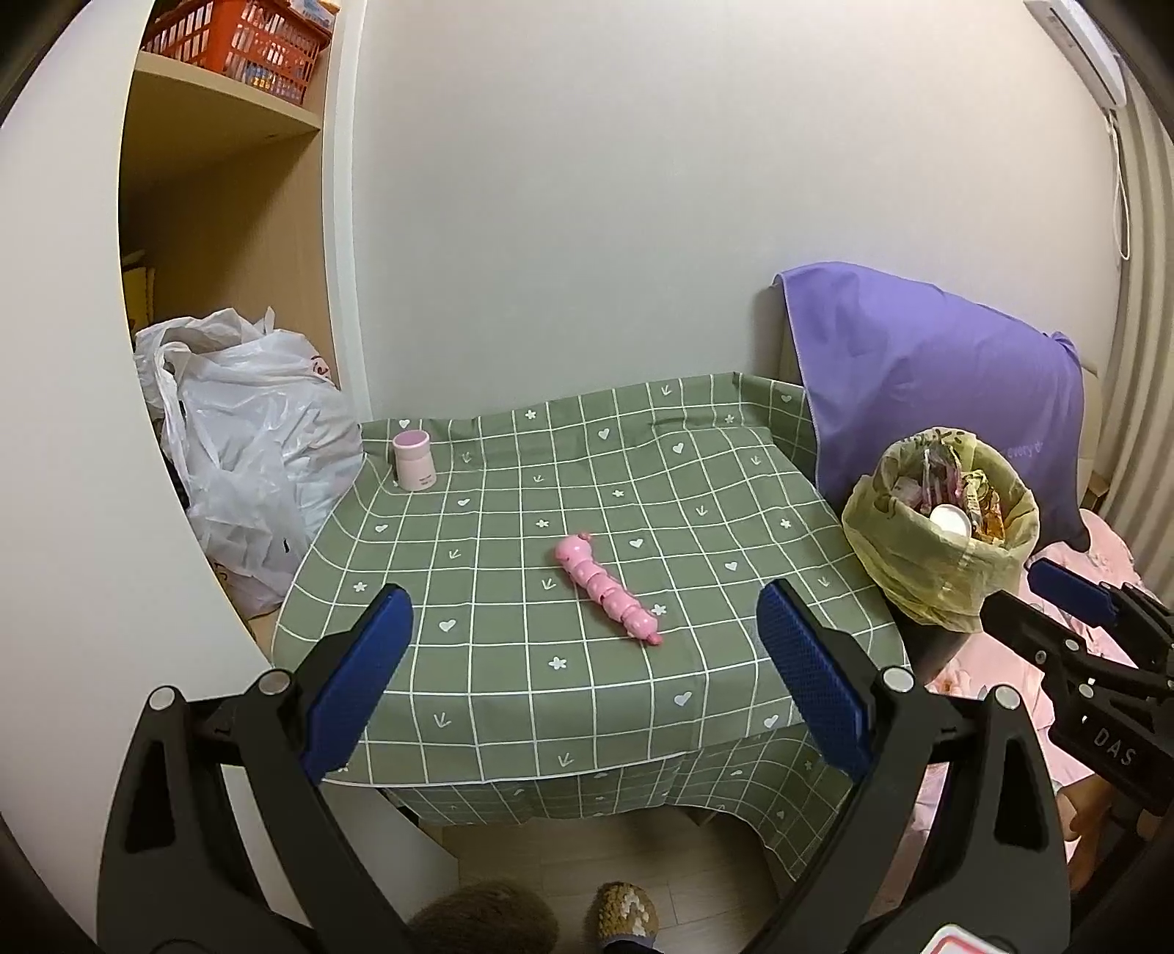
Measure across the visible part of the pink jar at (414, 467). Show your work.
True span ≈ 7.9 cm
Edges: (408, 430), (419, 490)
Span in pixels = √((419 − 408)² + (490 − 430)²) = 61 px
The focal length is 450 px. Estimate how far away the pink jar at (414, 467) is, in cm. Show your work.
Depth = focal length × true span ÷ span in pixels = 450 × 7.9 ÷ 61 = 58.3 cm
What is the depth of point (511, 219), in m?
0.50
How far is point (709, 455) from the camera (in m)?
0.58
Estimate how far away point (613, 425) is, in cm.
60.8
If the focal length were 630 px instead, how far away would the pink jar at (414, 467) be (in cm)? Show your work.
Depth = focal length × true span ÷ span in pixels = 630 × 7.9 ÷ 61 = 81.6 cm
